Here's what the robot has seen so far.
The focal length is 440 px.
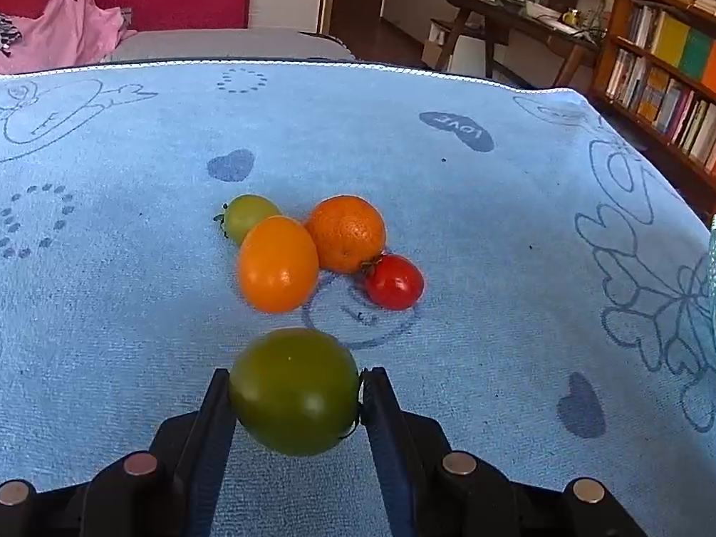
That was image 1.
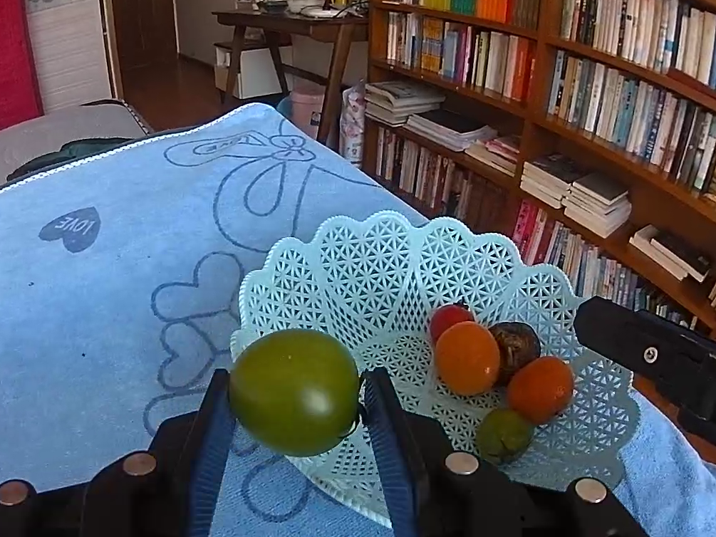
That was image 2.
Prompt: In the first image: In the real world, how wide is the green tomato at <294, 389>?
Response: About 1.3 inches.

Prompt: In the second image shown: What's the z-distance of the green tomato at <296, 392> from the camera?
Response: About 4.0 inches.

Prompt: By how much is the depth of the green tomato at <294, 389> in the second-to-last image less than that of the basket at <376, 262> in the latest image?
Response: 7.2 inches.

